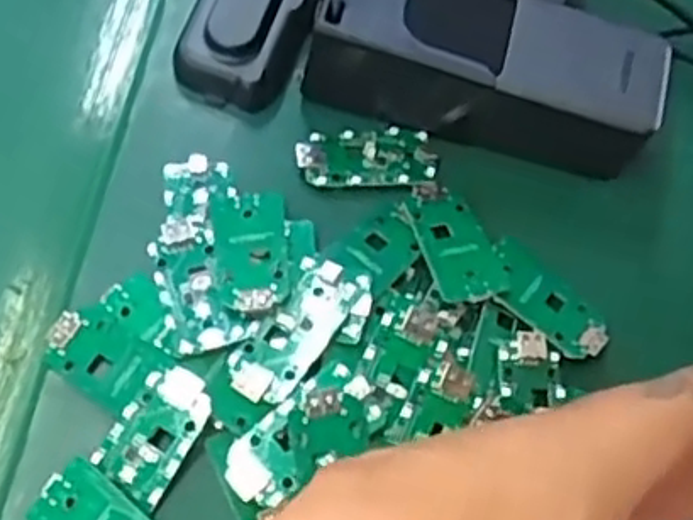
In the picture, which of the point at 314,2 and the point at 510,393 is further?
the point at 314,2

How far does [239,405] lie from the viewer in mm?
384

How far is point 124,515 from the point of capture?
372 millimetres

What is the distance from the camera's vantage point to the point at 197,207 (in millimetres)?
425

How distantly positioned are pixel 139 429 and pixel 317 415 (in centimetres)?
7.2

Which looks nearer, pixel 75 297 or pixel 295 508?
pixel 295 508

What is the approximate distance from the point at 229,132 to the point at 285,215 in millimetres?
53

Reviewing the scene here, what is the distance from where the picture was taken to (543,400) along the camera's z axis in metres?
0.408

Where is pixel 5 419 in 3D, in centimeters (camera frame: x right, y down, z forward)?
(-14.2, 6.6, 39.8)

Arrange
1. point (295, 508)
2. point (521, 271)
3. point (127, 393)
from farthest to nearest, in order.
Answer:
point (521, 271)
point (127, 393)
point (295, 508)

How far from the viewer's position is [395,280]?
42.1 cm

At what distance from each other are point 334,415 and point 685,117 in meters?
0.236

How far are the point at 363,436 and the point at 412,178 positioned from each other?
5.04 inches

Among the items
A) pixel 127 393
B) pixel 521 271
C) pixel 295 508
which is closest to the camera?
pixel 295 508

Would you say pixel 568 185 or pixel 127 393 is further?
pixel 568 185

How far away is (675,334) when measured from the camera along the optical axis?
1.383 feet

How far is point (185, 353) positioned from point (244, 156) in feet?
0.335

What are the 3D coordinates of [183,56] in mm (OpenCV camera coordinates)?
(-76, -95, 449)

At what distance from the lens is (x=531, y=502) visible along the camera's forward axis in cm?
25.9

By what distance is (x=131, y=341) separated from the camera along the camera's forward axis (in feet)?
1.300

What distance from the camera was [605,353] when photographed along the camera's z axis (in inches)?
16.38

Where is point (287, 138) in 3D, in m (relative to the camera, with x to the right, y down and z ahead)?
(-0.028, -0.057, 0.448)

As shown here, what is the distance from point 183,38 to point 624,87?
20.3cm
